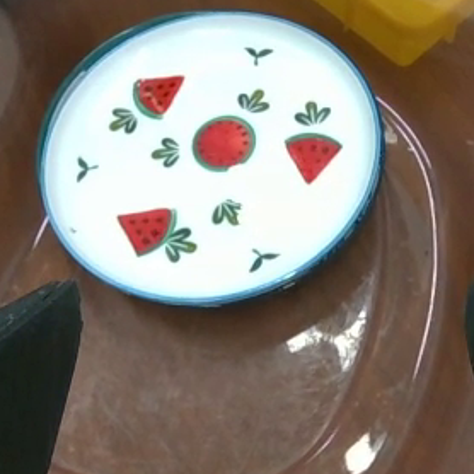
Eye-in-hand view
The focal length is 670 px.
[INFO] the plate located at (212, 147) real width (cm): 20.8
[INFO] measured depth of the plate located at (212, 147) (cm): 40.8
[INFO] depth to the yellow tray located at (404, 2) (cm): 40.4
